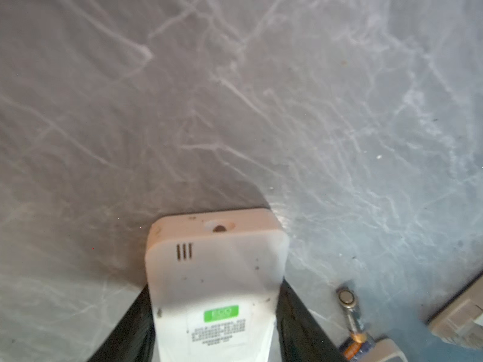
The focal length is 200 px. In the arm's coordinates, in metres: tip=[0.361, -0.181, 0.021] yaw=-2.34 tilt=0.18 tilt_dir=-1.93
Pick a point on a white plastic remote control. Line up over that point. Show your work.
White plastic remote control: pixel (213, 282)
Where the gripper would land: (215, 294)
Error right in the picture ≈ -0.003 m
Error up in the picture ≈ 0.020 m
Picture right, in the arm's axes = (cos(yaw), sin(yaw)) = (cos(-2.34), sin(-2.34)) = (-0.696, -0.718)
Picture up, in the arm's axes = (-sin(yaw), cos(yaw)) = (0.718, -0.696)
Move = error right × picture right + error up × picture up = -0.003 × (-0.696, -0.718) + 0.020 × (0.718, -0.696) = (0.016, -0.012) m
Target = tip + move = (0.361, -0.181) + (0.016, -0.012) = (0.377, -0.193) m
Length of the move = √(0.016² + (-0.012)²) = 0.02000 m
Lined up before moving (within 0.02 m)? 0.02000 ≥ 0.02, so no
